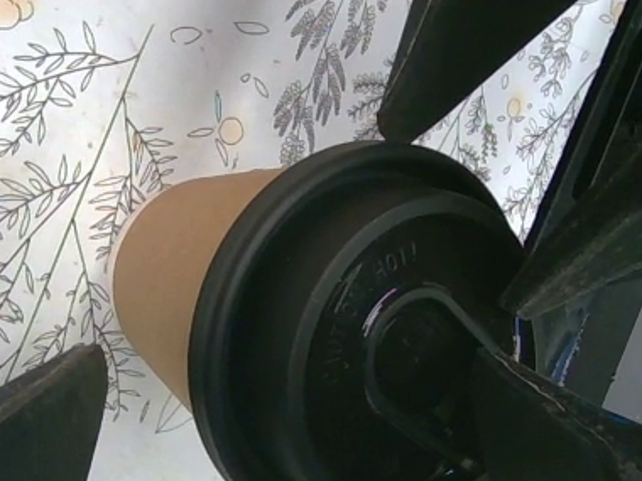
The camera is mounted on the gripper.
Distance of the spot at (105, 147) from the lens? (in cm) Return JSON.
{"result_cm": 20.0}
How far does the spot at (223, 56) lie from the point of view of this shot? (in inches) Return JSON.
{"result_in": 8.7}
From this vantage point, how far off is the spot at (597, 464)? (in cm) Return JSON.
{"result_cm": 8.8}
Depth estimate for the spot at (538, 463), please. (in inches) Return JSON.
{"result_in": 4.3}
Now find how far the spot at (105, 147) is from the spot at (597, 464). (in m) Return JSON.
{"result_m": 0.162}
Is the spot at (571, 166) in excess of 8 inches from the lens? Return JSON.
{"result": true}
